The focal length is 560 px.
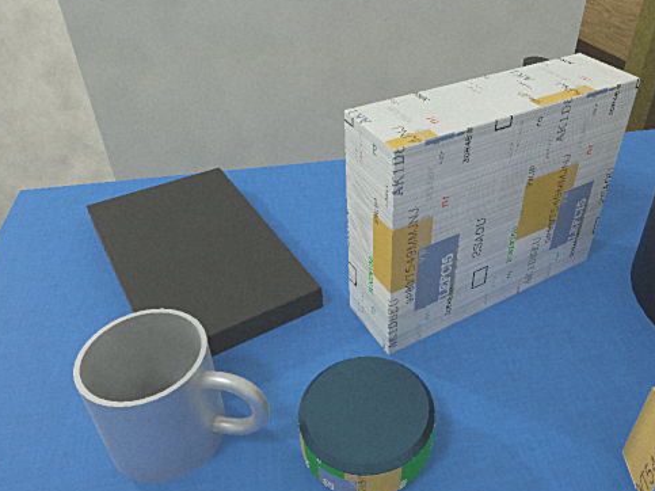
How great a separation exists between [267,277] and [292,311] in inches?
1.43

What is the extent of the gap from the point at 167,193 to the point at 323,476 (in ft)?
1.096

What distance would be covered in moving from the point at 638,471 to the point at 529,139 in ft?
0.721

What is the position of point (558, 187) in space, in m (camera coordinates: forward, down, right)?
(0.413, -0.044, 0.176)

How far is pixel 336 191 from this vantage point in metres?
0.604

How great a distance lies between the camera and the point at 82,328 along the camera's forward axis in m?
0.469

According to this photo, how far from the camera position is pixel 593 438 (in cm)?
36.2

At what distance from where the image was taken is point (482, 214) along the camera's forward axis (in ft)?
1.270

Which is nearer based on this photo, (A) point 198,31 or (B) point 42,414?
(B) point 42,414

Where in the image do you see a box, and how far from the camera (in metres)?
[204,258], 0.492 metres

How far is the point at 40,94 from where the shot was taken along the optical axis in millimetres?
1255

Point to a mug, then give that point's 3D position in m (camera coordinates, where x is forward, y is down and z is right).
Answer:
(167, 418), at (0.330, 0.095, -0.087)

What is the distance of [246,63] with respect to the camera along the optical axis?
0.938 metres

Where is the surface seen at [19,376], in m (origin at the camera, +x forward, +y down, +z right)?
(0.436, 0.092, -0.216)

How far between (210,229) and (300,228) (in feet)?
0.278

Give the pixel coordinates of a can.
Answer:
[366,426]

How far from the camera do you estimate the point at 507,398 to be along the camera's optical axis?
15.39 inches

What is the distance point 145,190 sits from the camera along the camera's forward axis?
1.897 ft
